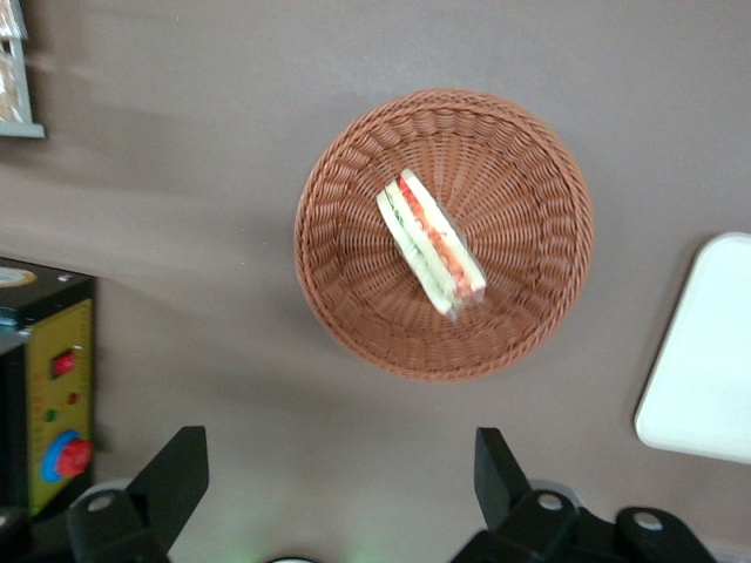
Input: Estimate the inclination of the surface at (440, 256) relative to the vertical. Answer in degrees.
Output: around 43 deg
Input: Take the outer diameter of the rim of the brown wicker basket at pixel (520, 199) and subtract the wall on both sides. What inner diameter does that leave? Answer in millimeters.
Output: around 273 mm
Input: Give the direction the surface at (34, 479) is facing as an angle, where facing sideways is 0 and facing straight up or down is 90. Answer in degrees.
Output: around 12 deg
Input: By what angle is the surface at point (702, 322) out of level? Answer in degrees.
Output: around 1 deg
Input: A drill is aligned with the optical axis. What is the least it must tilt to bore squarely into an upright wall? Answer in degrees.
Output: around 74 deg
